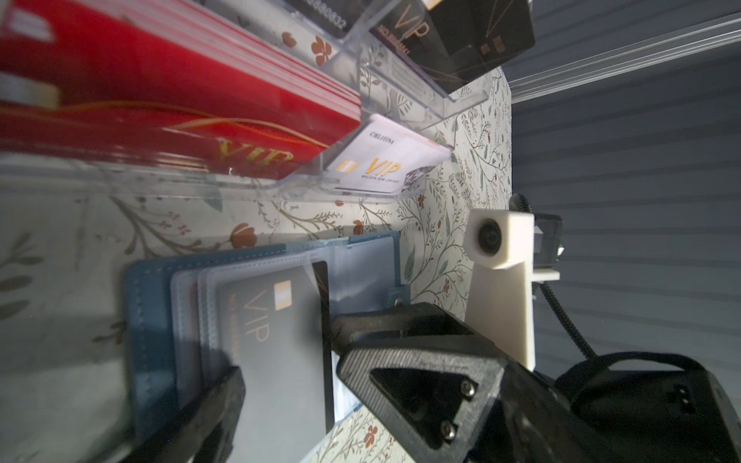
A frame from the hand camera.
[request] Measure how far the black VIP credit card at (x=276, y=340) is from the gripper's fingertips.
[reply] 0.047m
